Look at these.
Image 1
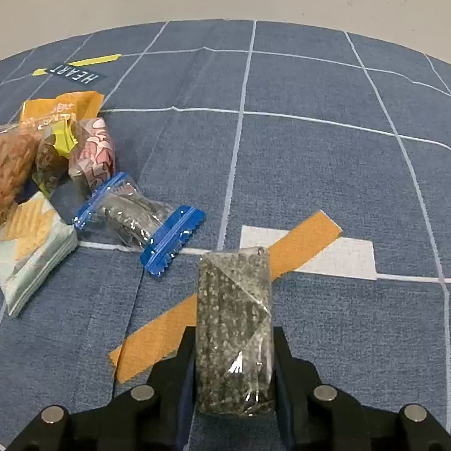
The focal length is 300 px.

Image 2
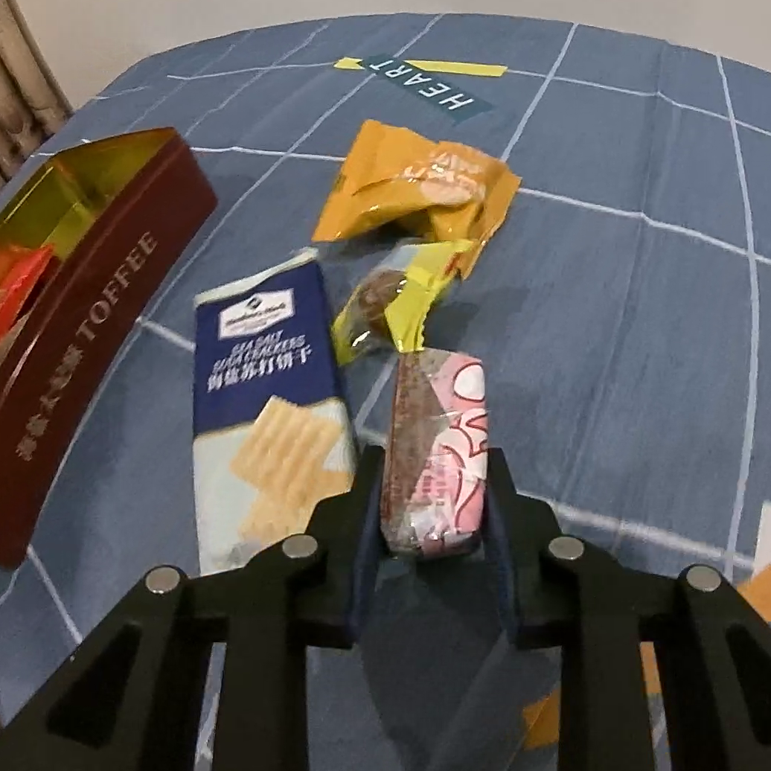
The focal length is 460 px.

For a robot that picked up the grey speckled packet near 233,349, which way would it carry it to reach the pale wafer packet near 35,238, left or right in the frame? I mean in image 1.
Left
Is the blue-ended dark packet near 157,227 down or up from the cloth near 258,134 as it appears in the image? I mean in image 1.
Down
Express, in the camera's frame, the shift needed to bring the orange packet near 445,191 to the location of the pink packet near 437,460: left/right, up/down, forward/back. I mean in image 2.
Left 0.2 inches / down 3.2 inches / back 2.6 inches
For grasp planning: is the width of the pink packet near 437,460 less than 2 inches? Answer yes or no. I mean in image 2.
Yes
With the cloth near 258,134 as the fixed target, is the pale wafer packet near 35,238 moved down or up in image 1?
Up
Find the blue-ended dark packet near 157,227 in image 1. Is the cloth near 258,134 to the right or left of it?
Right
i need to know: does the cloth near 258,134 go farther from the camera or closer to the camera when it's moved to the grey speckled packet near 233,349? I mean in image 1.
Closer
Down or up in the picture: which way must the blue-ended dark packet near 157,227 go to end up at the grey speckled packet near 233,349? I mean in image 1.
Down
